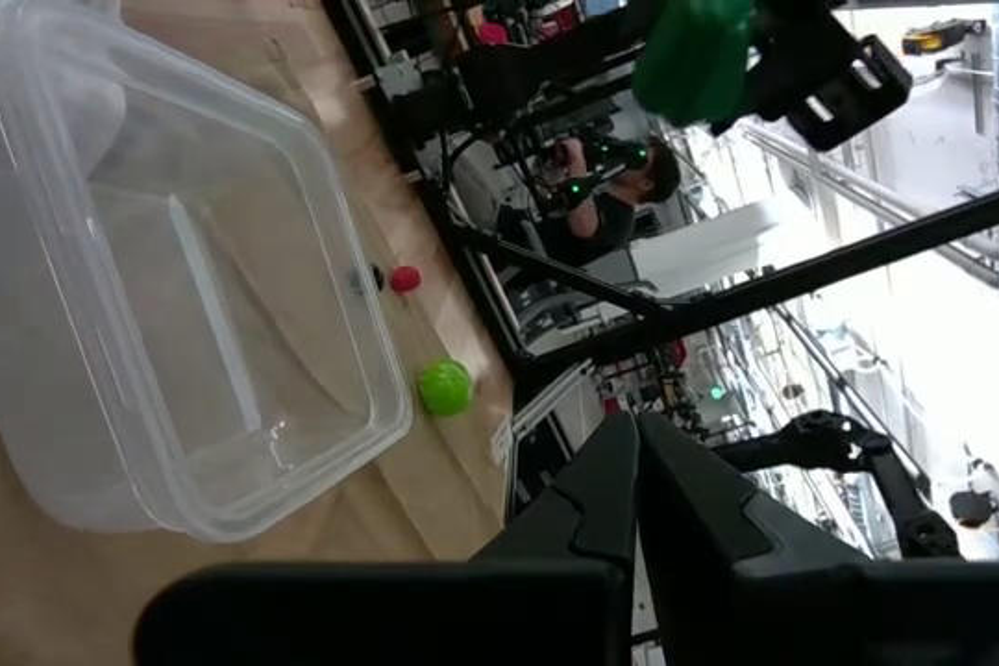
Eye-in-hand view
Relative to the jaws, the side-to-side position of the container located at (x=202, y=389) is 19 cm to the left.
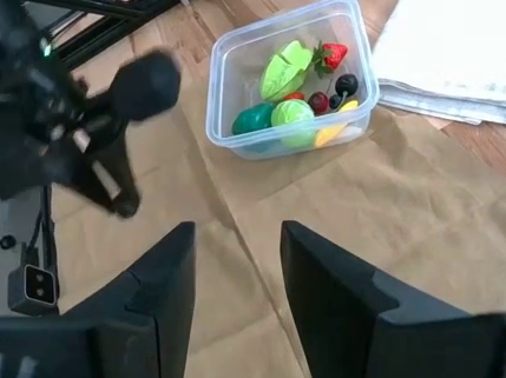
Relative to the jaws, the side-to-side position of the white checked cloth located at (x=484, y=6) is 28 cm to the right.
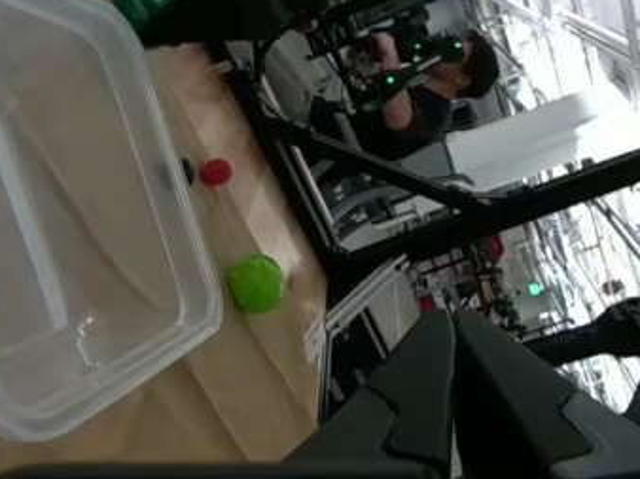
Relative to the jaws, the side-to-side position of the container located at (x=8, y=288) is 19 cm to the left.
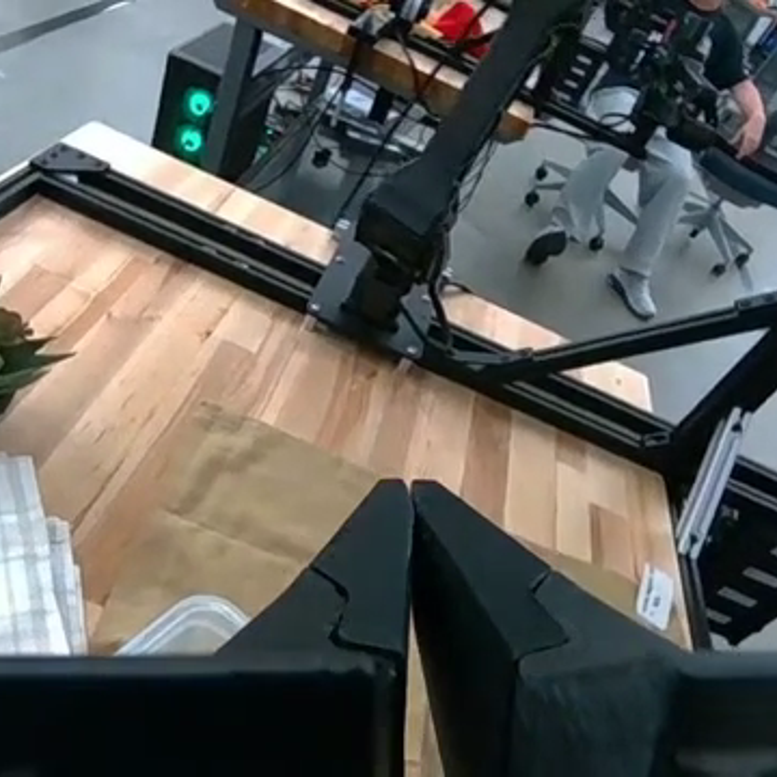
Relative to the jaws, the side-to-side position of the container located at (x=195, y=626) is 10 cm to the left.
